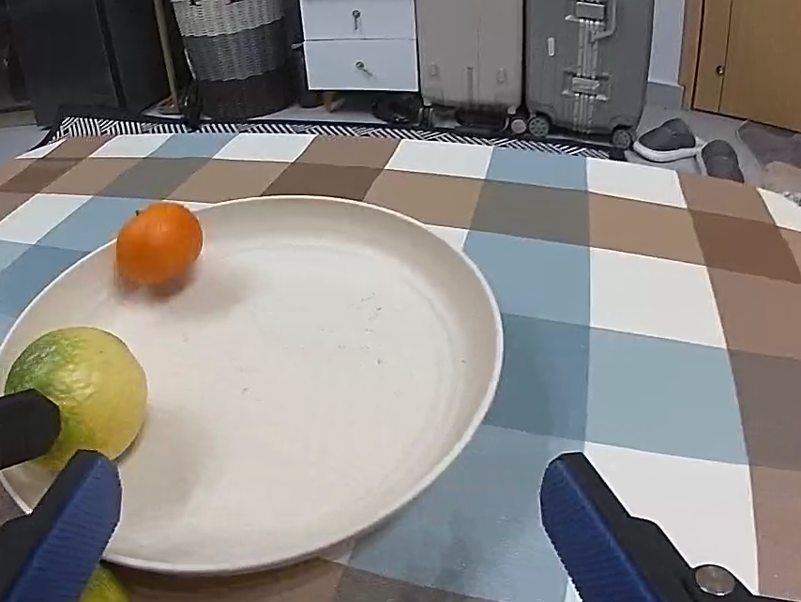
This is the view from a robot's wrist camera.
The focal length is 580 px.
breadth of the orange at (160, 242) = 3.9 cm
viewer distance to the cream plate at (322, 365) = 22.3 cm
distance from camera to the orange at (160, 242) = 24.8 cm
